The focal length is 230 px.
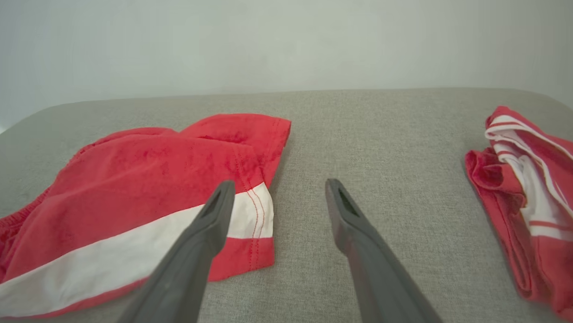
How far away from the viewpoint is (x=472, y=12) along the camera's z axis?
0.42m

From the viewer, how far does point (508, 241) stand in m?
0.16

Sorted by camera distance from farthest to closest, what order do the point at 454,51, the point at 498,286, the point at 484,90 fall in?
the point at 454,51, the point at 484,90, the point at 498,286

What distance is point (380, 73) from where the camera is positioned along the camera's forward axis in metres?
0.51

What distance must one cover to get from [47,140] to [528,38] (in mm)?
892

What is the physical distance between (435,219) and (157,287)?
20.7 centimetres

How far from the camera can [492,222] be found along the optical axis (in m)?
0.17

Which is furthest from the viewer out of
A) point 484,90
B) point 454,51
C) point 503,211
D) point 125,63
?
point 125,63

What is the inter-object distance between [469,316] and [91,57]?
0.86m

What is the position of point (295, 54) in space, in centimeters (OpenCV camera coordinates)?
(1.9, -23.4, 51.5)

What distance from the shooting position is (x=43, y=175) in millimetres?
292

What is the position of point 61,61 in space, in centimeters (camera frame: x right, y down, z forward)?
(-60.7, -27.1, 60.4)

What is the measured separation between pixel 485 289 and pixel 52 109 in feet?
2.52

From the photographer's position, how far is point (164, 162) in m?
0.18

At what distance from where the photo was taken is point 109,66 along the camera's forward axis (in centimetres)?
59.8

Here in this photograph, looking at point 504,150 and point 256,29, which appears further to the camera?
point 256,29

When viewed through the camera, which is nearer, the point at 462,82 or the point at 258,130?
the point at 258,130

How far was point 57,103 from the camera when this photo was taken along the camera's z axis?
70.0cm

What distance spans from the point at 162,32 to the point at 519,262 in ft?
2.25

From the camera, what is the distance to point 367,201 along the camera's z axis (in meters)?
0.21

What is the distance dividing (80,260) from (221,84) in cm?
51.1

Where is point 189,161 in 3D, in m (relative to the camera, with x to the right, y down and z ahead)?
(-0.080, 0.000, 0.185)

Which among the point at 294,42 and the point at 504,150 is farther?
the point at 294,42
